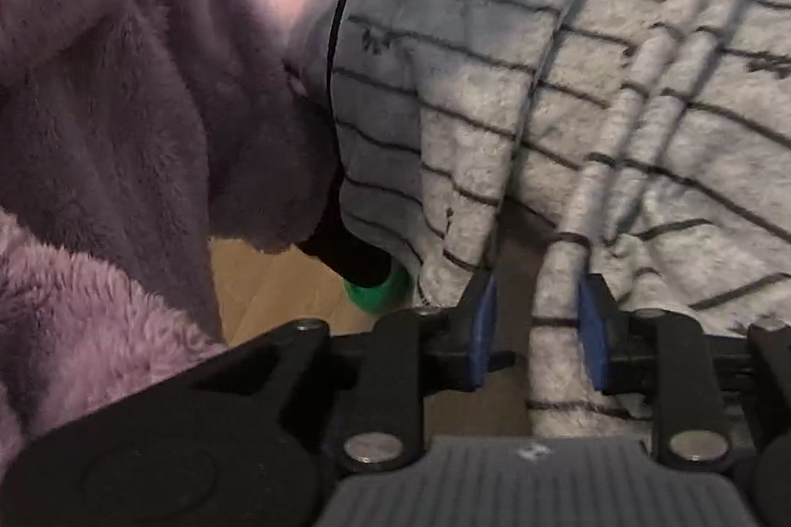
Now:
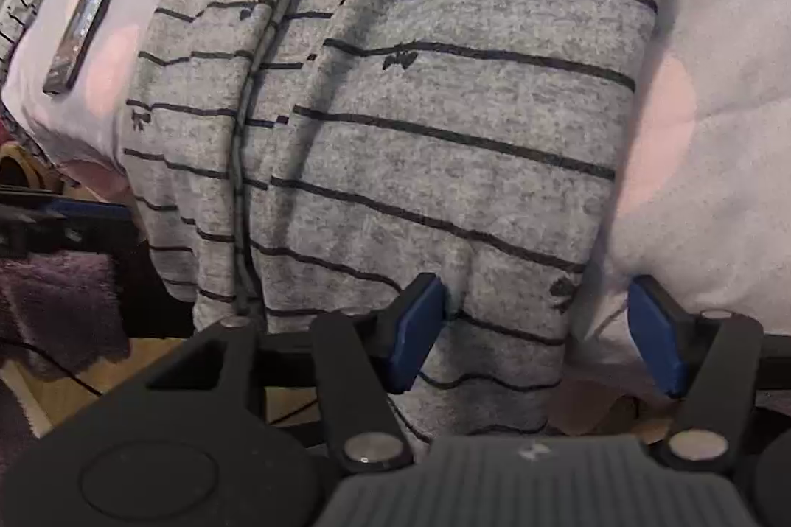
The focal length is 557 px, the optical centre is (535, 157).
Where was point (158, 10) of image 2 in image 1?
out of view
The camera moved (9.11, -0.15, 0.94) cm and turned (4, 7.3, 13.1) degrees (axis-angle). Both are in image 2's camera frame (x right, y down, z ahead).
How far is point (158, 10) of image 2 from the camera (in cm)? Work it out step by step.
Same point in image 1: out of view, so can't triangulate
Depth by eye ≈ 25.5 cm
